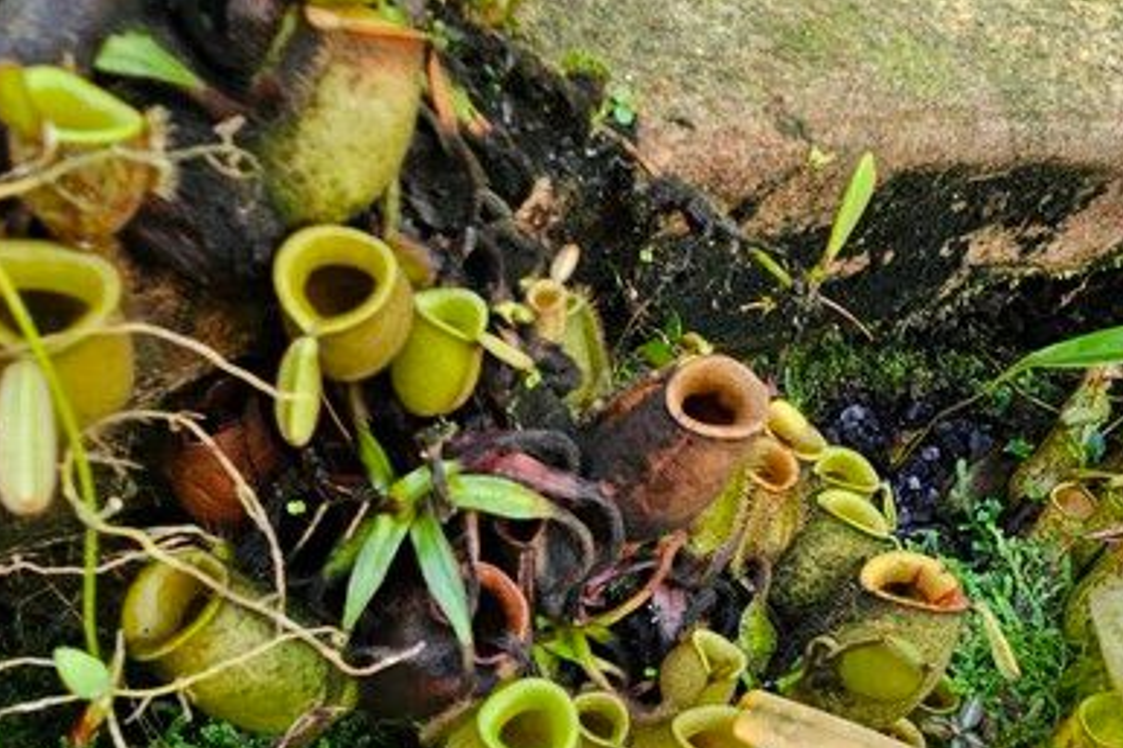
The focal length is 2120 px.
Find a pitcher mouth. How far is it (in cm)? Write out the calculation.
Position in the image: (333, 277)
Edge pixels: (277, 286), (397, 266)
Apparent size = sqrt((397 - 277)^2 + (286 - 266)^2) = 122 px
True size: about 3.1 cm
Distance from the camera = focal length * true size / apparent size = 2120 * 3.1 / 122 = 53.9 cm
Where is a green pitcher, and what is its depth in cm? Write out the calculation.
Position in the image: (228, 644)
Edge pixels: (132, 583), (344, 708)
Apparent size = sqrt((344 - 132)^2 + (708 - 583)^2) = 246 px
True size: about 6.7 cm
Distance from the camera = focal length * true size / apparent size = 2120 * 6.7 / 246 = 57.7 cm
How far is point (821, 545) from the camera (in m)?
0.69
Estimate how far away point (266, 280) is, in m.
0.54
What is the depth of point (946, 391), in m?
0.91
